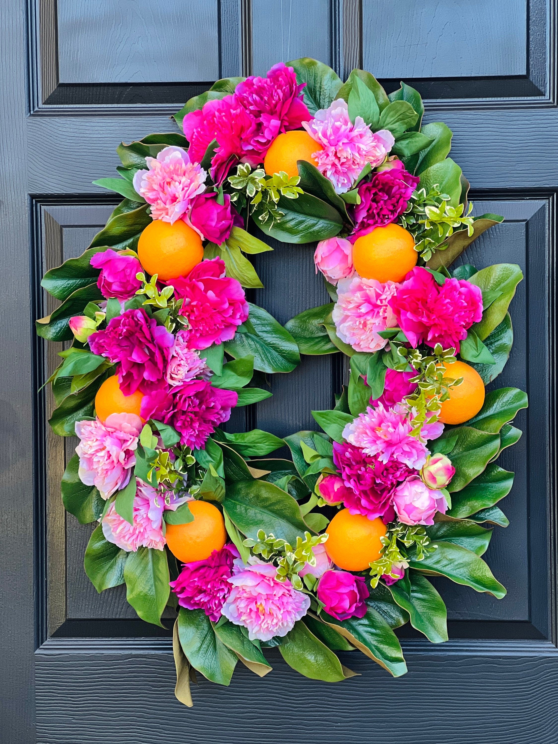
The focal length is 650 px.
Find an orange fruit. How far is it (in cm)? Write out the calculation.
Pixel: (169, 249)
Edges: (138, 248), (202, 250)
Span in the image = √((202 - 138)² + (250 - 248)²) = 64 px
True span ≈ 7.8 cm
Distance from the camera = focal length × true span / span in the image = 650 × 7.8 / 64 = 79.2 cm
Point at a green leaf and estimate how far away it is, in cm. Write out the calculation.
Pixel: (460, 568)
Edges: (410, 553), (505, 590)
Span in the image = √((505 - 410)² + (590 - 553)²) = 102 px
True span ≈ 12.4 cm
Distance from the camera = focal length × true span / span in the image = 650 × 12.4 / 102 = 79.0 cm
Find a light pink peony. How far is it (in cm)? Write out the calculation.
Pixel: (345, 144)
Edges: (317, 111), (373, 167)
Span in the image = √((373 - 317)² + (167 - 111)²) = 79 px
True span ≈ 9.4 cm
Distance from the camera = focal length × true span / span in the image = 650 × 9.4 / 79 = 77.3 cm
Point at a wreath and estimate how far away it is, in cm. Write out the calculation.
Pixel: (210, 348)
Edges: (264, 674), (295, 62)
Span in the image = √((295 - 264)² + (674 - 62)²) = 613 px
True span ≈ 74.3 cm
Distance from the camera = focal length × true span / span in the image = 650 × 74.3 / 613 = 78.8 cm
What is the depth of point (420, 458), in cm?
76.5
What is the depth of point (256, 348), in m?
0.816
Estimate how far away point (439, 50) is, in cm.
85.6
